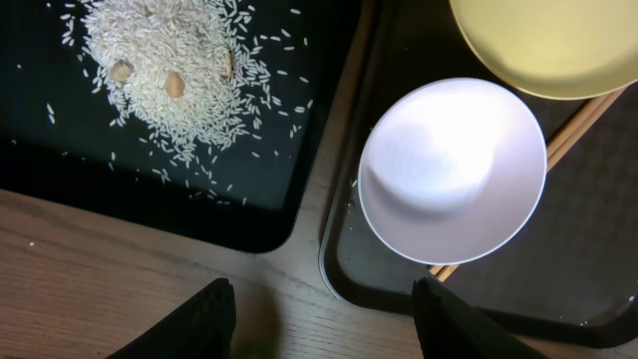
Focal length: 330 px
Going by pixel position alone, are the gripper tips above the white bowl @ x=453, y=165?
No.
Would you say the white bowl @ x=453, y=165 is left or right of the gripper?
Easy: right.
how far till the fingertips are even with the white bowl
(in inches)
Roughly 6.0 inches.
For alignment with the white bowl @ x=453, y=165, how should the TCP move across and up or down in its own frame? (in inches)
It's 3.9 inches to the right and 1.0 inches down in the gripper's frame.
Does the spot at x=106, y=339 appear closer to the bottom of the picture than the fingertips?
Yes.
